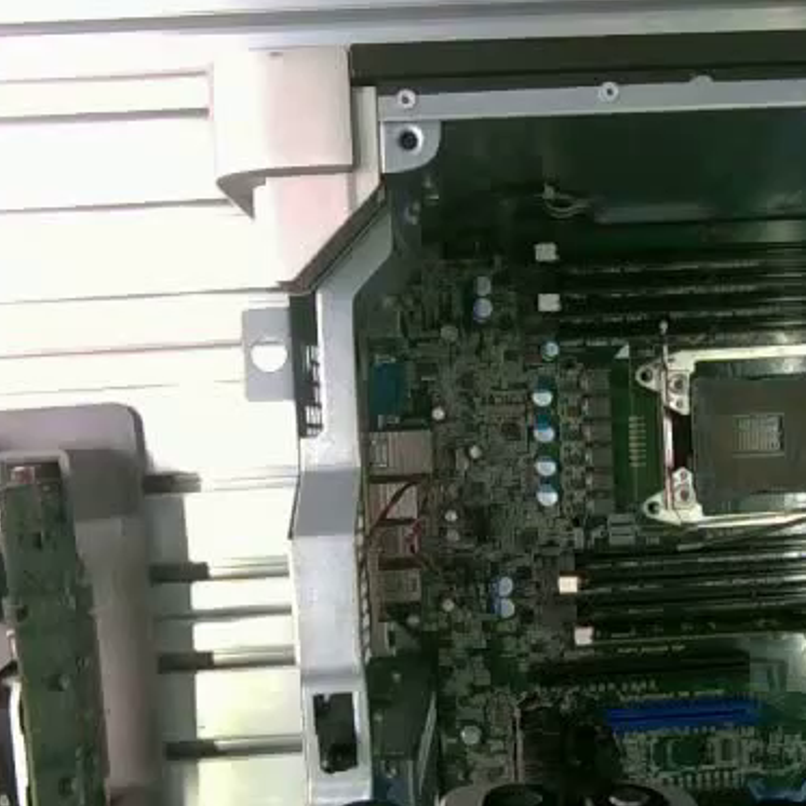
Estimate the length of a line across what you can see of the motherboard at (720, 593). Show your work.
Physical span ~ 24.1 cm
Endpoints: (717, 234), (722, 798)
Apparent span = sqrt((722 - 717)**2 + (798 - 234)**2) = 564 px
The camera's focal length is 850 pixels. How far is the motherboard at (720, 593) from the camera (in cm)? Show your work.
Depth = focal length * physical span / apparent span = 850 * 24.1 / 564 = 36.3 cm
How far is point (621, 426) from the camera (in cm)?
35.9
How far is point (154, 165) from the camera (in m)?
0.368
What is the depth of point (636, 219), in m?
0.350
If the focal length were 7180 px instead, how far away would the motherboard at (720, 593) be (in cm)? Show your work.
Depth = focal length * physical span / apparent span = 7180 * 24.1 / 564 = 306.8 cm
